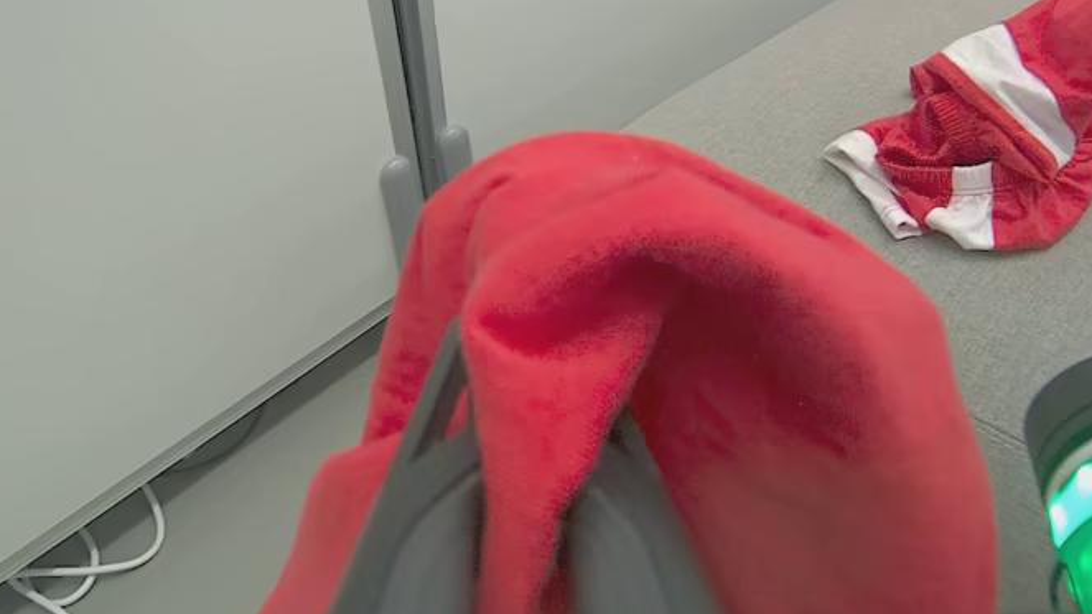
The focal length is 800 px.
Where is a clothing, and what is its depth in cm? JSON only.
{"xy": [975, 167], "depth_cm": 44.0}
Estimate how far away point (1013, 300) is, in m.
0.41
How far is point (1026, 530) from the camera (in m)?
0.36
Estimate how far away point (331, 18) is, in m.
0.68
